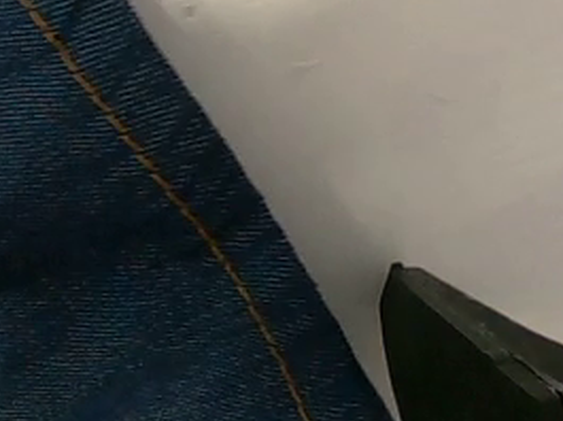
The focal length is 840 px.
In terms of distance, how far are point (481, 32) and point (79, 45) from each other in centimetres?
6.6

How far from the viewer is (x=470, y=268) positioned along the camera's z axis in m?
0.15

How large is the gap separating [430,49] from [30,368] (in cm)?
9.3

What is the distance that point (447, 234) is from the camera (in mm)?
153

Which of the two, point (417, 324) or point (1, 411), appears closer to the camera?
point (417, 324)

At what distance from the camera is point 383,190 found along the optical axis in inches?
5.88

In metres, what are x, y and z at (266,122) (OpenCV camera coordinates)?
(-0.003, -0.015, 0.144)

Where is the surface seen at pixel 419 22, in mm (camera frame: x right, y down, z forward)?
(22, -31, 139)

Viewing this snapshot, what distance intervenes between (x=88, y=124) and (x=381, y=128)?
5.0cm

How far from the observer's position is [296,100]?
14.3 centimetres

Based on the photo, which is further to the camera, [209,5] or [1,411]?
[1,411]

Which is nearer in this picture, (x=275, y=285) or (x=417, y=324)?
(x=417, y=324)

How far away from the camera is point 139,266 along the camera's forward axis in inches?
5.92

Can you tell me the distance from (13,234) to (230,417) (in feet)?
0.18

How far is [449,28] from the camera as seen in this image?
140mm

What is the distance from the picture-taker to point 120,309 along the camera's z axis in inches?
6.04

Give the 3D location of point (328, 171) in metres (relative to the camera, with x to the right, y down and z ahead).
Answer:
(0.008, -0.007, 0.148)

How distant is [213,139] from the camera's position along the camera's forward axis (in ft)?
0.47

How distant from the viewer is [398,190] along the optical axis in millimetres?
149

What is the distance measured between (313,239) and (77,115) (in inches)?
1.86
